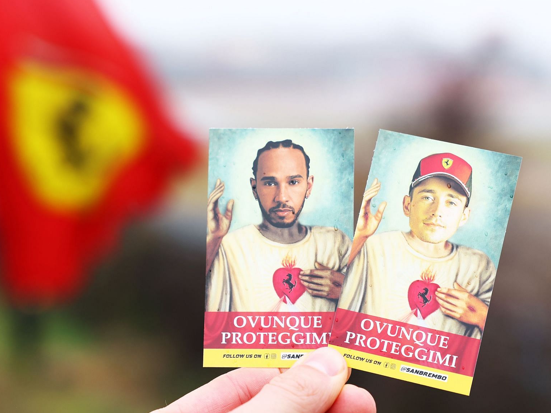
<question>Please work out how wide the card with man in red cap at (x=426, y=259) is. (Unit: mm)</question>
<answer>52</answer>
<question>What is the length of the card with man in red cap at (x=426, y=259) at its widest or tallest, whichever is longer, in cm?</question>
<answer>8.5</answer>
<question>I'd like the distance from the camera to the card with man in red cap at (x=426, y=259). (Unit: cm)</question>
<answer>20.4</answer>
